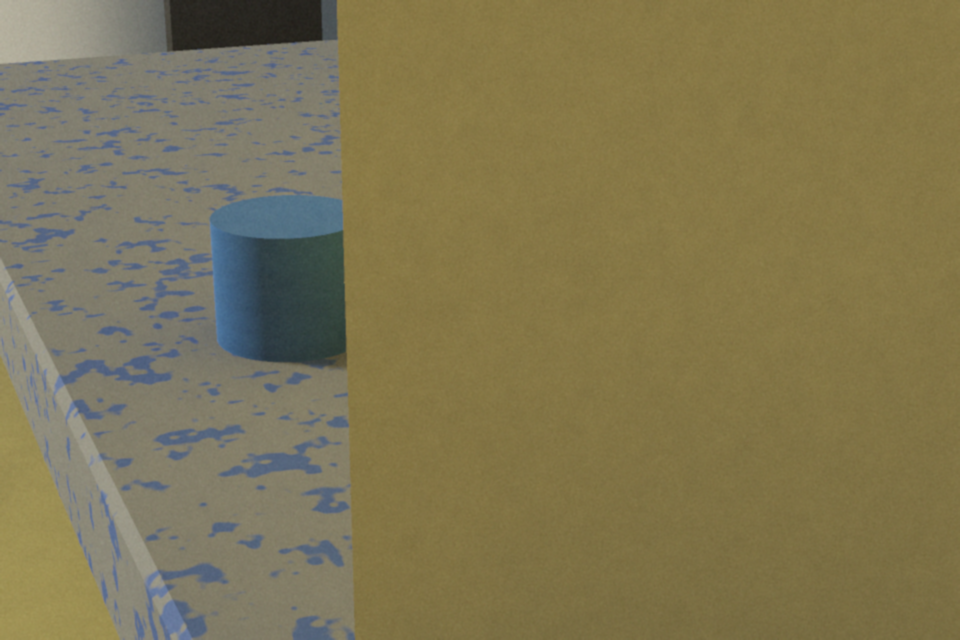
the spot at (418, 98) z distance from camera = 15 centimetres
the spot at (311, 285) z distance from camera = 29 centimetres
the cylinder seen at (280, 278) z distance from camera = 29 centimetres
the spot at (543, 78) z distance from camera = 15 centimetres
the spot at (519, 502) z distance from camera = 17 centimetres
